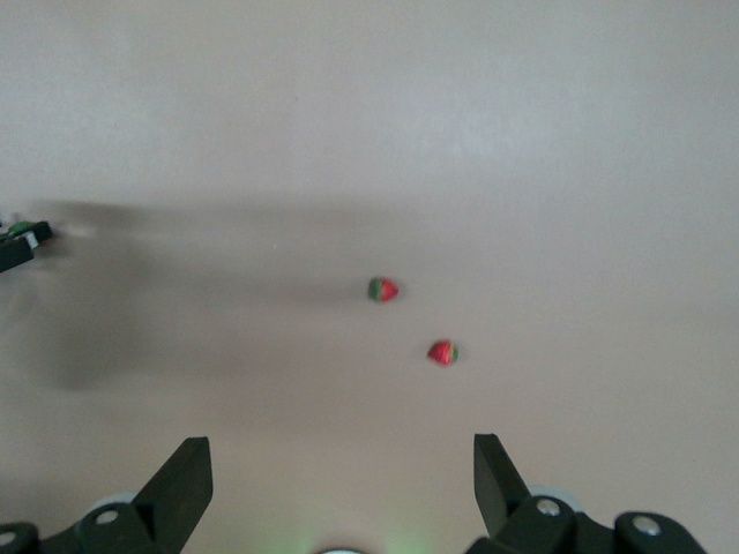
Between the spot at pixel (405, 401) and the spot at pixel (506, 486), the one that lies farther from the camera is the spot at pixel (405, 401).
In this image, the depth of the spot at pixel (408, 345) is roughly 608 millimetres.
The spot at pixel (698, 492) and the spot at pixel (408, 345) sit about 470 millimetres from each other.
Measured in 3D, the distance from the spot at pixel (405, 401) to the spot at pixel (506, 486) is 529 millimetres.
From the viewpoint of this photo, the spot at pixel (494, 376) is 611 millimetres away.
